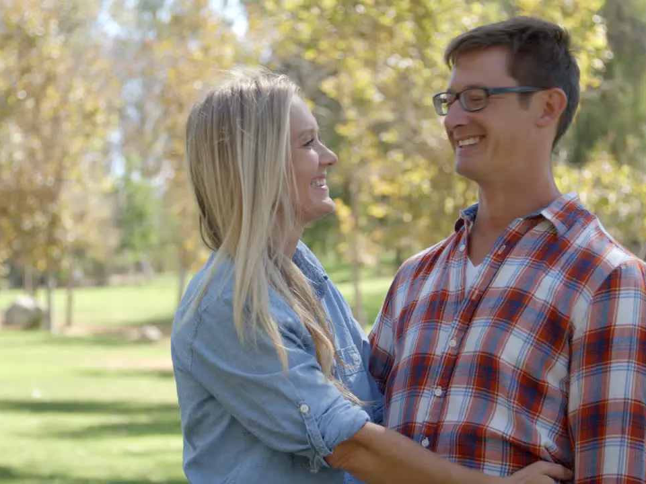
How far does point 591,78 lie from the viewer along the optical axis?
37.2 ft

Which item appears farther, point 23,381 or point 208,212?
point 23,381

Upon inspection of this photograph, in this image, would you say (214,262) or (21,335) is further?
(21,335)

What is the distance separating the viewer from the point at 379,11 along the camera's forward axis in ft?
36.6

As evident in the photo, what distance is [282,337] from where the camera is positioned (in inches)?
103

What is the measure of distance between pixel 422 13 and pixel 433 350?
28.6ft

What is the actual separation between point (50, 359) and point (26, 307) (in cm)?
1313

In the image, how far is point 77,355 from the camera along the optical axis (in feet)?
76.1

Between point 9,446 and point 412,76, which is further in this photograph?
point 412,76

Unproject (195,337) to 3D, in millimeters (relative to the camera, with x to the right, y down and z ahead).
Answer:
(-330, 246, 2644)

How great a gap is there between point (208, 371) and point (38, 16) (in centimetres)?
2791

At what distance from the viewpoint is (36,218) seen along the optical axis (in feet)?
97.3

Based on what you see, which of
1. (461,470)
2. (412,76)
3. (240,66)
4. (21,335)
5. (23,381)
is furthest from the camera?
(21,335)

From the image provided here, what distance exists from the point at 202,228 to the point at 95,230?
4117 centimetres

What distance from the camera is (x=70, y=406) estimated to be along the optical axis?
14.2 meters

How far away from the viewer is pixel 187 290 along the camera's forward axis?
2.76 metres

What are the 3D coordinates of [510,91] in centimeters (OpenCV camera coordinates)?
(53, -43, 290)

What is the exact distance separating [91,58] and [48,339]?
1021 cm

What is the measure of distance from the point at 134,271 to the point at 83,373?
163 feet

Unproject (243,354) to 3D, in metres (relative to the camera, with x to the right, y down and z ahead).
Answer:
(-0.20, 0.28, 2.58)

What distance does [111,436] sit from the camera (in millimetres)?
11382

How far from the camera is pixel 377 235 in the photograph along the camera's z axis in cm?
1574

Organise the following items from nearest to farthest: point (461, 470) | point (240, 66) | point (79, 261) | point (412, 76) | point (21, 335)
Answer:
point (461, 470)
point (240, 66)
point (412, 76)
point (21, 335)
point (79, 261)
